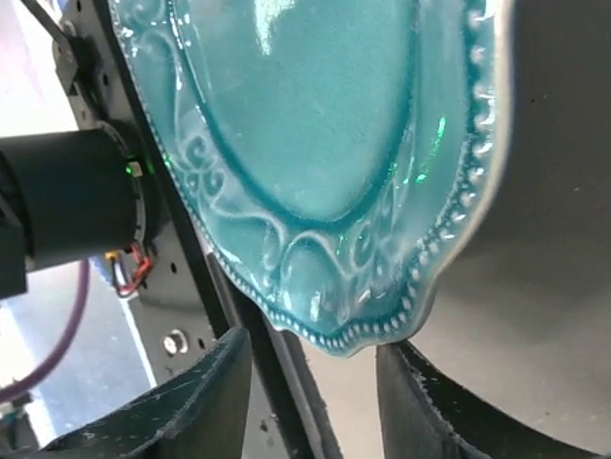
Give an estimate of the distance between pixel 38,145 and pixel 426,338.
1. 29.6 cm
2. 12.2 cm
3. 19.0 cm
3
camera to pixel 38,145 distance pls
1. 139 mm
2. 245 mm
2
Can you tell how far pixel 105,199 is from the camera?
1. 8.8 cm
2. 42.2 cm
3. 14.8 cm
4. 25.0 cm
4
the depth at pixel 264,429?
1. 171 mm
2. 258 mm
2
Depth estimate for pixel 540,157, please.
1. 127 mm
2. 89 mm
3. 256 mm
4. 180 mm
1
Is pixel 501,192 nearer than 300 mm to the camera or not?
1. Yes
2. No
1
